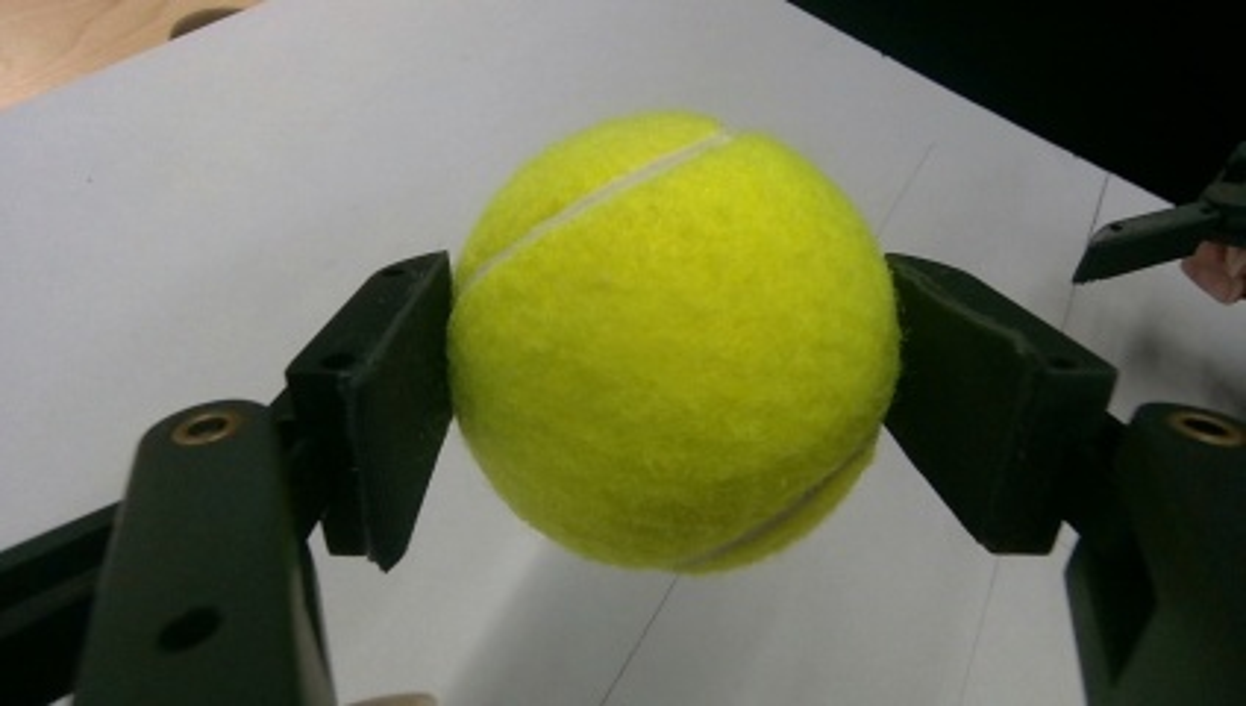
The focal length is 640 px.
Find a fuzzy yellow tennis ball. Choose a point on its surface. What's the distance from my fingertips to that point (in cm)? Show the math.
Where the fingertips would meet: at (651, 325), depth ≈ 10.8 cm
Fuzzy yellow tennis ball: at (677, 330), depth ≈ 7.9 cm
Forward = object depth - fingertip depth = 7.9 - 10.8 = -2.9 cm
Right of the fingertips ≈ 0.2 cm
Down from the fingertips ≈ 0.2 cm
Total distance = √(forward² + right² + down²) = √((-2.9)² + 0.2² + 0.2²) = 2.9 cm
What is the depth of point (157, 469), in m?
0.066
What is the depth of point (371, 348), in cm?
7.8
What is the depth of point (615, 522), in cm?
8.7
